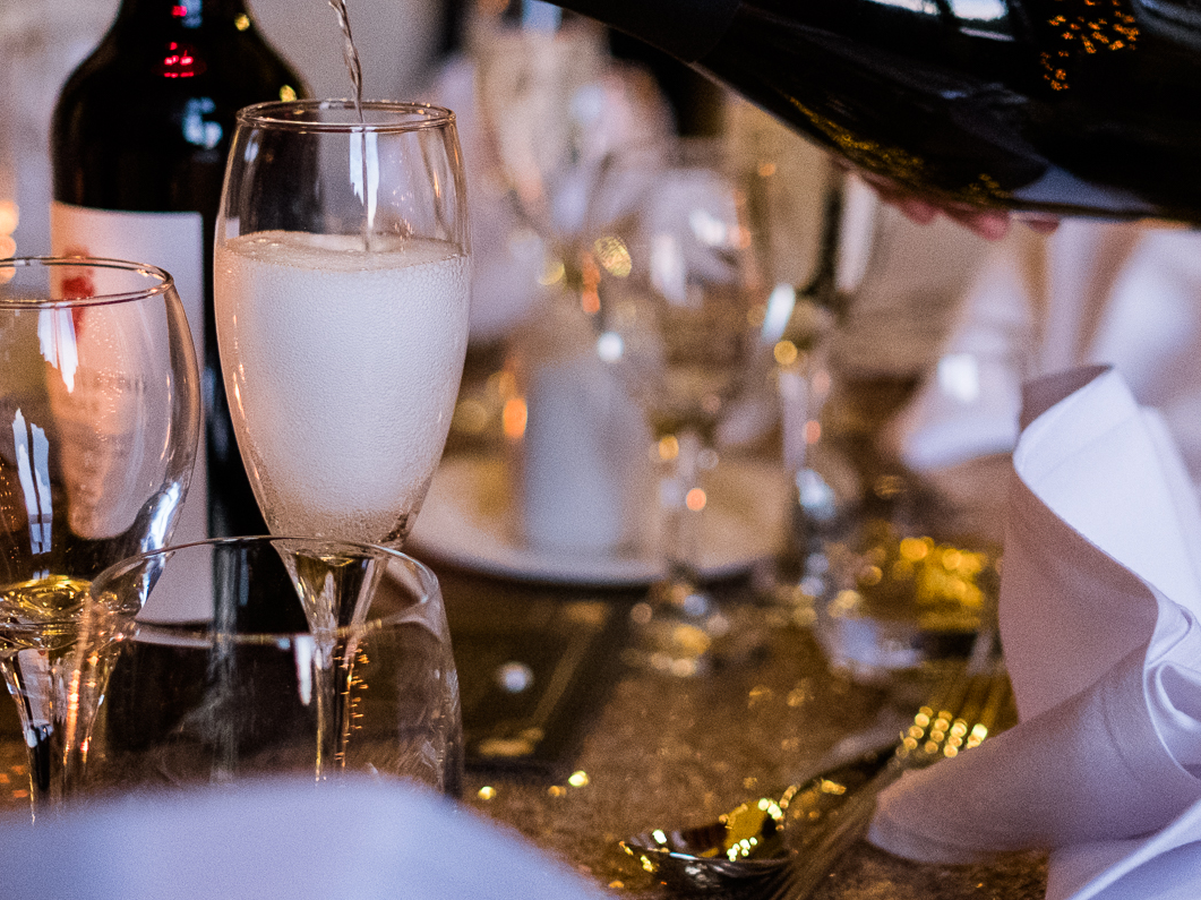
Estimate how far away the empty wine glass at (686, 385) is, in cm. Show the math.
Edges: (669, 146), (733, 661)
Actual size parallel to the image plane ≈ 24.9 cm
Size in the image = √((733 − 669)² + (661 − 146)²) = 519 px
Focal length ≈ 1760 px
Distance from the camera = focal length × actual size ÷ size in the image = 1760 × 24.9 ÷ 519 = 84.4 cm
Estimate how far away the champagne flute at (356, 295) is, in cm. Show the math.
Edges: (342, 100), (342, 541)
Actual size parallel to the image plane ≈ 14.6 cm
Size in the image = 541 − 100 = 441 px
Distance from the camera = focal length × actual size ÷ size in the image = 1760 × 14.6 ÷ 441 = 58.3 cm
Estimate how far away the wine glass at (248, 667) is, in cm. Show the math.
Edges: (90, 733), (462, 735)
Actual size parallel to the image plane ≈ 10.6 cm
Size in the image = √((462 − 90)² + (735 − 733)²) = 372 px
Distance from the camera = focal length × actual size ÷ size in the image = 1760 × 10.6 ÷ 372 = 50.2 cm
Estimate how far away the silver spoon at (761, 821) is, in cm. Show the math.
Edges: (638, 863), (897, 753)
Actual size parallel to the image plane ≈ 9.9 cm
Size in the image = √((897 − 638)² + (863 − 753)²) = 281 px
Distance from the camera = focal length × actual size ÷ size in the image = 1760 × 9.9 ÷ 281 = 62.0 cm
